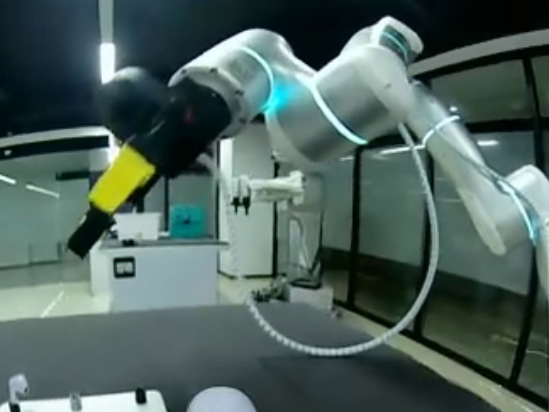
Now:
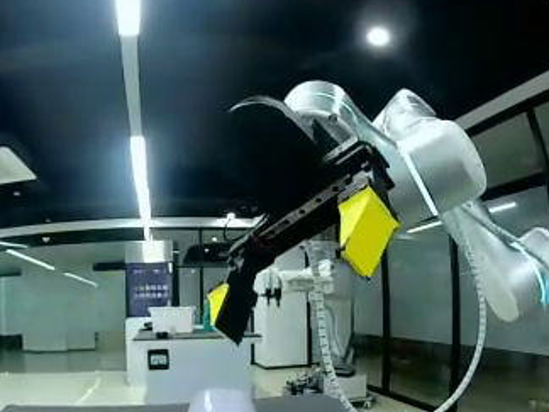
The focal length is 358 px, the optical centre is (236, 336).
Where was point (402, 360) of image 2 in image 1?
[368, 276]
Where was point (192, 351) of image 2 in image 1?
[158, 259]
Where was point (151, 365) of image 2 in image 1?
[117, 273]
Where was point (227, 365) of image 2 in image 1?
[193, 273]
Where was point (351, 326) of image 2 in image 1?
[319, 239]
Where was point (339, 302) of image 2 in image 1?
[308, 214]
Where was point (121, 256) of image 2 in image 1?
[85, 165]
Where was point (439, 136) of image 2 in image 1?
moved
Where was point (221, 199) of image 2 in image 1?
hidden
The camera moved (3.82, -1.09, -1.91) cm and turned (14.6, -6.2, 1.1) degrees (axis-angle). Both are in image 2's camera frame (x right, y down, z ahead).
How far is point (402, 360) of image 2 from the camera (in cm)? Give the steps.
Match in image 1: (368, 276)
Lens distortion: too large to triangulate
Depth: about 319.9 cm
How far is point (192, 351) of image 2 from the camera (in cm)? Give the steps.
Match in image 1: (158, 259)
Lens distortion: small
Corrected for the turn = (158, 259) rotated by (-14.6, 6.2, -1.1) degrees = (199, 353)
Parallax in x = 199 - 192 = 7 px, too small to triangulate
Depth: about 244.7 cm
